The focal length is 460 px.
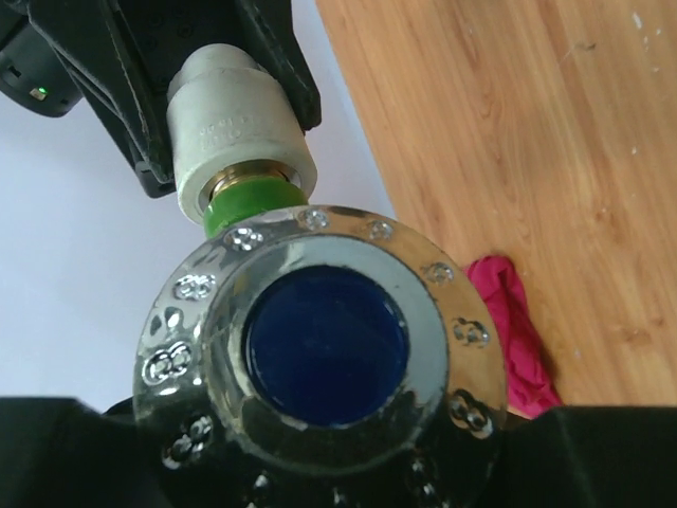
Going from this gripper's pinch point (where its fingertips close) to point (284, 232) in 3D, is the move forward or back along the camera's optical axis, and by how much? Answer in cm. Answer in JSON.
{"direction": "back", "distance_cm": 6.7}

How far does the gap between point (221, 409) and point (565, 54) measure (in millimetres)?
311

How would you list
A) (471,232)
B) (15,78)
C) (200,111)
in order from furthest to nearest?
(471,232) > (15,78) > (200,111)

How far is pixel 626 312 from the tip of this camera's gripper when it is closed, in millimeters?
280

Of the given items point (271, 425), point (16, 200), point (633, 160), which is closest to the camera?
point (271, 425)

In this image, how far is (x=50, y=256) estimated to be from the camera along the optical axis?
666 mm

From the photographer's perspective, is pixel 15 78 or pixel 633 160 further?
pixel 633 160

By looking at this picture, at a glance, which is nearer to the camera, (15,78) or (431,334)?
(431,334)

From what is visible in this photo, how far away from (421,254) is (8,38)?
247 millimetres

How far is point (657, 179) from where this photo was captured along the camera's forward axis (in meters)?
0.27

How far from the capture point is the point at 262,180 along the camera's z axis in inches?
4.28

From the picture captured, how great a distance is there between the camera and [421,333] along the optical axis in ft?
0.24

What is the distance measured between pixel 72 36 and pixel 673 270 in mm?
325

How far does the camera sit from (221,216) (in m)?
0.10

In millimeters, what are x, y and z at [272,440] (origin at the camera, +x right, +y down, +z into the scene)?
(-10, 27, 65)

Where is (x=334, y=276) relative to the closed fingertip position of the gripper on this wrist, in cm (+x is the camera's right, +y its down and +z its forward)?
(0.7, -1.6, -7.5)

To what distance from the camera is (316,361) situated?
0.07 metres

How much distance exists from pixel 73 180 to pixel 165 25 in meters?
0.61

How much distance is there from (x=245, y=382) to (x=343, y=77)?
0.69 meters

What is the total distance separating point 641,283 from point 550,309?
0.12 m

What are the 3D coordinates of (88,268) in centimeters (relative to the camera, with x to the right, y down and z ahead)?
(-38.3, 2.2, 67.8)

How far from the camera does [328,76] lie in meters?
0.73

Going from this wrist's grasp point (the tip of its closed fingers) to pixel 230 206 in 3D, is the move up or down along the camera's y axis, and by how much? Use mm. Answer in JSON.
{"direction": "up", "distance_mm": 31}

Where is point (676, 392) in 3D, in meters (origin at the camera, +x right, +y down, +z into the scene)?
(0.229, 0.094, 0.316)

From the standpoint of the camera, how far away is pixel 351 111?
728 mm

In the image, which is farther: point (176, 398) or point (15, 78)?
point (15, 78)

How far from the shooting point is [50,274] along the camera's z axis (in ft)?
2.19
